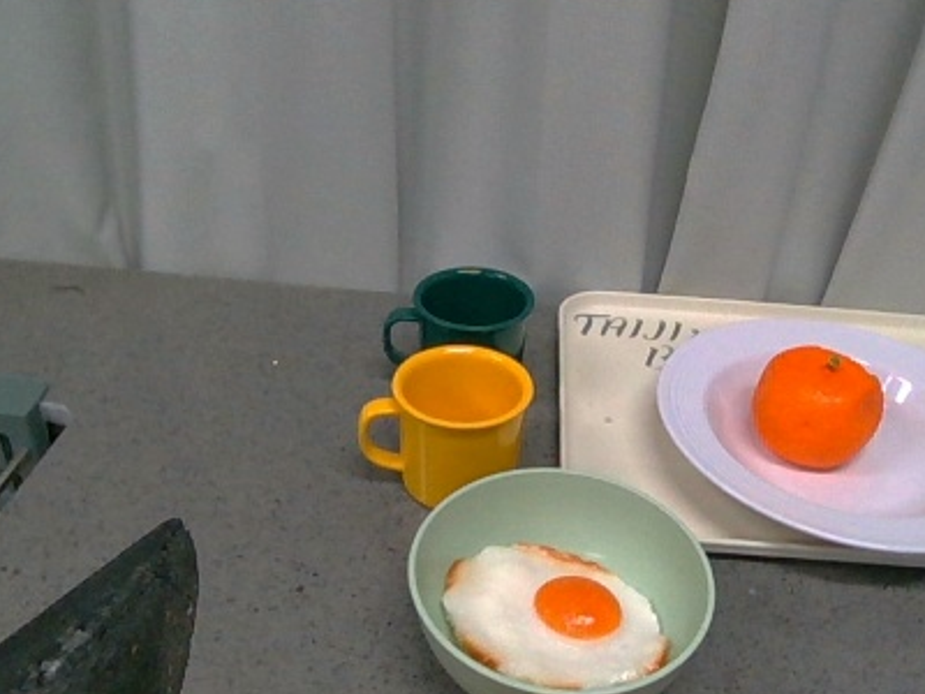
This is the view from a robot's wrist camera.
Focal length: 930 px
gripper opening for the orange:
73 mm
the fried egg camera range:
428 mm
